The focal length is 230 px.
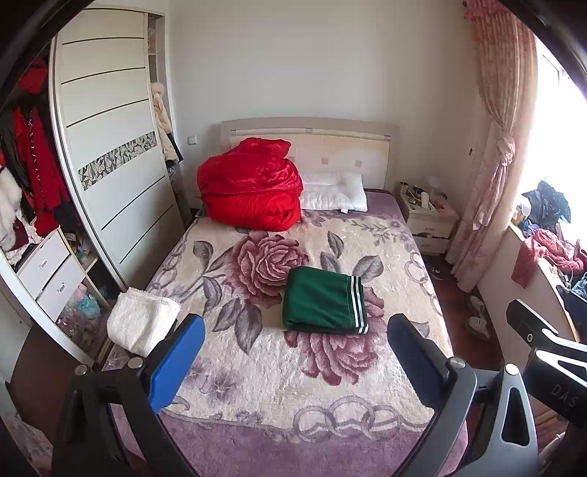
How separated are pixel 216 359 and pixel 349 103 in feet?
6.121

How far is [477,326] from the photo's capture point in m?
1.211

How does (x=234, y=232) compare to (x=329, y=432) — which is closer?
(x=329, y=432)

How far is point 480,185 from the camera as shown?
1265 mm

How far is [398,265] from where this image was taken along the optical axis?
3.568 ft

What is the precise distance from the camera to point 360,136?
1.599 m

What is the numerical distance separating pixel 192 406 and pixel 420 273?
1163 millimetres

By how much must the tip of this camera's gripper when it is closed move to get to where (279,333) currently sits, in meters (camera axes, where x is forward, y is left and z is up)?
(0.644, 0.059, -0.275)

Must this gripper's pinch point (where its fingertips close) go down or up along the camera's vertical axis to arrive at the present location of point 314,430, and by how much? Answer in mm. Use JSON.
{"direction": "down", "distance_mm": 504}

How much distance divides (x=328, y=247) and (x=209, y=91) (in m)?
1.620

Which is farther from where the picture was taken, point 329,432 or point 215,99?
point 215,99

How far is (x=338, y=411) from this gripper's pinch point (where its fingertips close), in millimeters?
643

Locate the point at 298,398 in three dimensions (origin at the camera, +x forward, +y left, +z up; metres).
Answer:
(0.588, -0.009, -0.468)

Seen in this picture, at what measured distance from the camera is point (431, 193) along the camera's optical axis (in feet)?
5.843

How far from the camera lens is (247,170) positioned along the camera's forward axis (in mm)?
1204

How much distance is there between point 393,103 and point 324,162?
80.2cm

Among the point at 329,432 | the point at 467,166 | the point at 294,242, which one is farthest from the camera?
the point at 467,166

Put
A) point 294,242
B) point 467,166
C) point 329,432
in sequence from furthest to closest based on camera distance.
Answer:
1. point 467,166
2. point 294,242
3. point 329,432

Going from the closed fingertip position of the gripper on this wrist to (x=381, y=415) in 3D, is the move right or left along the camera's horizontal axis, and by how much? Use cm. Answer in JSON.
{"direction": "right", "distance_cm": 26.9}

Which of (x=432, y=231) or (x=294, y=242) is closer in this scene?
(x=294, y=242)

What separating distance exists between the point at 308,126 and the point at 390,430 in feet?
6.301

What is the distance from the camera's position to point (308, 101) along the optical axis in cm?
150.4

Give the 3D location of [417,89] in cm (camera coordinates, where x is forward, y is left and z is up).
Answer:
(131.1, -101.1, 131.8)

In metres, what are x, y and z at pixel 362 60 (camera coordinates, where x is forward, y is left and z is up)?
(1.234, -0.517, 1.461)

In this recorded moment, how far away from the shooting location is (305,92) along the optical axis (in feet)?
4.779

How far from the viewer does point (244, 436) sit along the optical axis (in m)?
0.480

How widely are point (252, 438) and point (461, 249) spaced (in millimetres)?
1987
